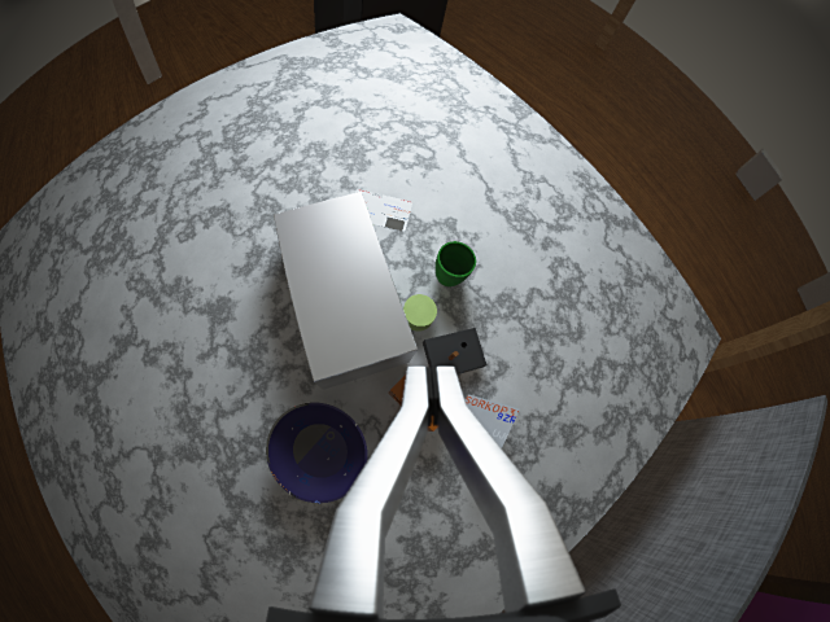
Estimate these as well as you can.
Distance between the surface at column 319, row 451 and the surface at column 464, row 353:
21.0 centimeters
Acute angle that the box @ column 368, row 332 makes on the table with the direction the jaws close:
70°
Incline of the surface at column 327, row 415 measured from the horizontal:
58°
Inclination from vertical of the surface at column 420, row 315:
90°
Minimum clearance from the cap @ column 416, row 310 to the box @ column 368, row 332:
1.0 centimeters
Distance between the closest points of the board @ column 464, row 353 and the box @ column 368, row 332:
2.2 centimeters
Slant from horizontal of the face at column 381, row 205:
0°
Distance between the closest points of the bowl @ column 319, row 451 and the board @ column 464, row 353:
10.7 centimeters
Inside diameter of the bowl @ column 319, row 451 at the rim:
10.6 centimeters
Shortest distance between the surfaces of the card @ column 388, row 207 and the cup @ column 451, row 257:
6.8 centimeters
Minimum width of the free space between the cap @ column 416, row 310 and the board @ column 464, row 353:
1.5 centimeters
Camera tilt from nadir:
20°
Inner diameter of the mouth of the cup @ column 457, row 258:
4.4 centimeters
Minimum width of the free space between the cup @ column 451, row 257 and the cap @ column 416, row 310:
2.9 centimeters
